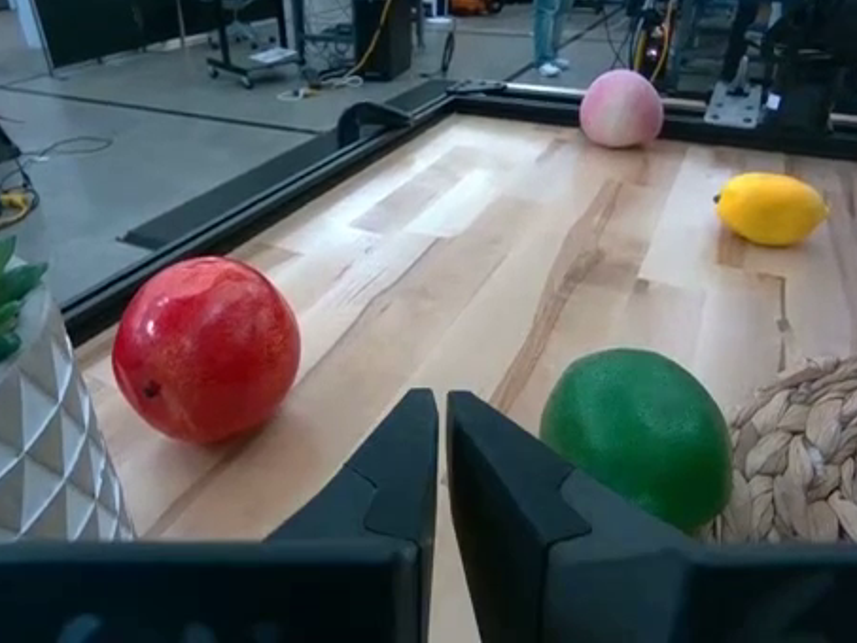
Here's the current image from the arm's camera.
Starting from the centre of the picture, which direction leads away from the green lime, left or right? left
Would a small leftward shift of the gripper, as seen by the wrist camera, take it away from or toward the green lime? away from
